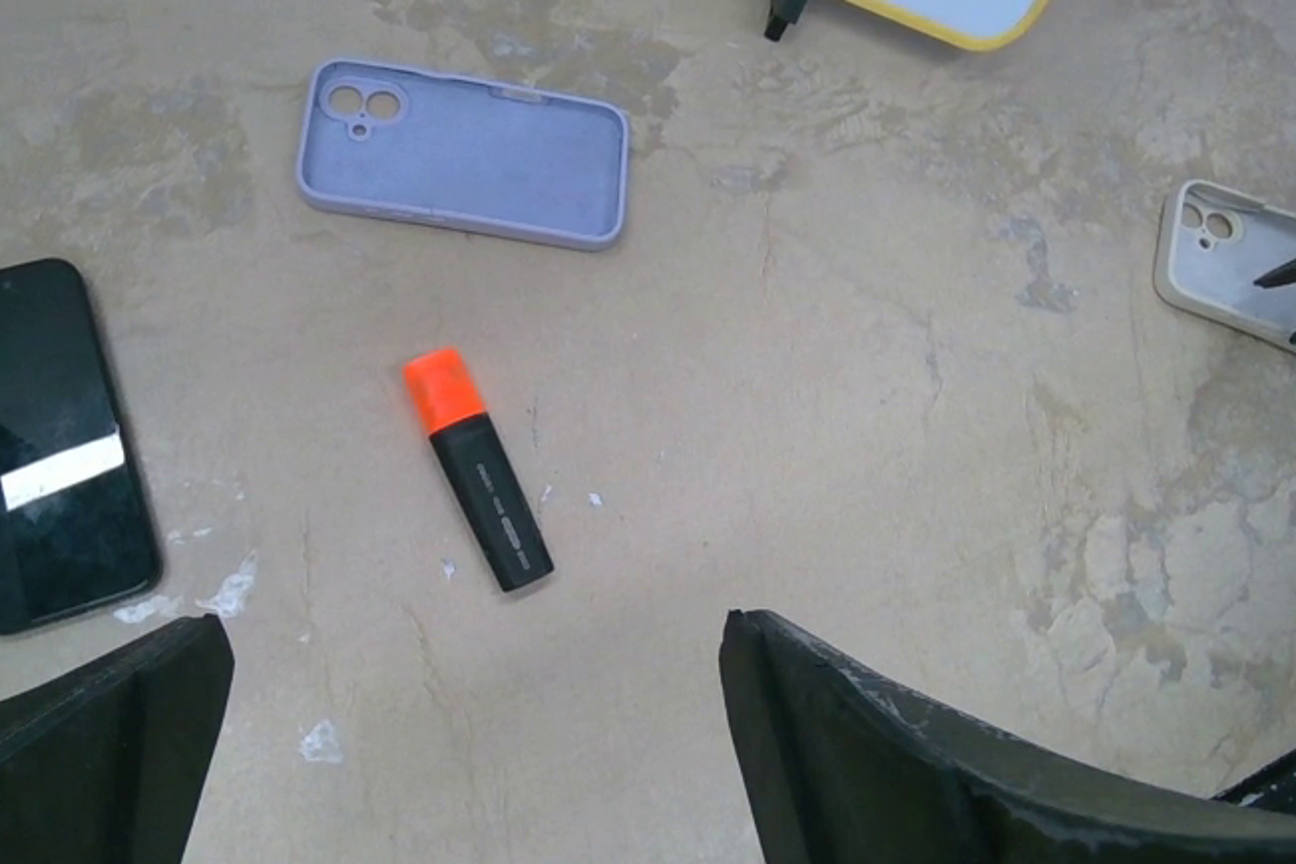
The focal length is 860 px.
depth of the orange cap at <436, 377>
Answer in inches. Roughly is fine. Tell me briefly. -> The orange cap at <436, 377> appears at a camera distance of 14 inches.
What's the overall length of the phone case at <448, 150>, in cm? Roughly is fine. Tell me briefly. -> Judging from the image, the phone case at <448, 150> is about 15 centimeters long.
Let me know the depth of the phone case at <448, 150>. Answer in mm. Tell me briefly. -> In this image, the depth of the phone case at <448, 150> is roughly 402 millimeters.
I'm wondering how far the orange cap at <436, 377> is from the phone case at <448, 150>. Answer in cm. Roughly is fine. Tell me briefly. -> Between the phone case at <448, 150> and the orange cap at <436, 377>, the distance is 12 centimeters.
